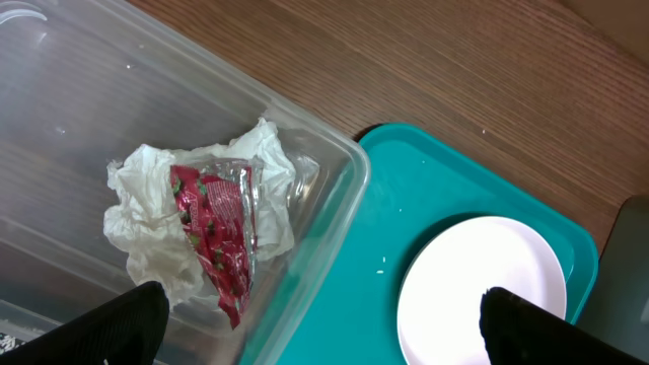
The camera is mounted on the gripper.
**Question:** How much lateral travel brings the tool tip in line with the white napkin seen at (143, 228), in centimeters? A rough figure will do.
**Answer:** left: 14

**Question:** Does the extended centerline of the gripper come within 4 cm of the red wrapper?
**Answer:** no

**Question:** How far should the end effector advance along its axis to be level with the teal serving tray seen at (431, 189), in centimeters? A rough figure will do. Just the number.
**Answer:** 22

**Question:** What's the range from the camera to the red wrapper, in centimeters? A rough figure will do. Just the number.
**Answer:** 24

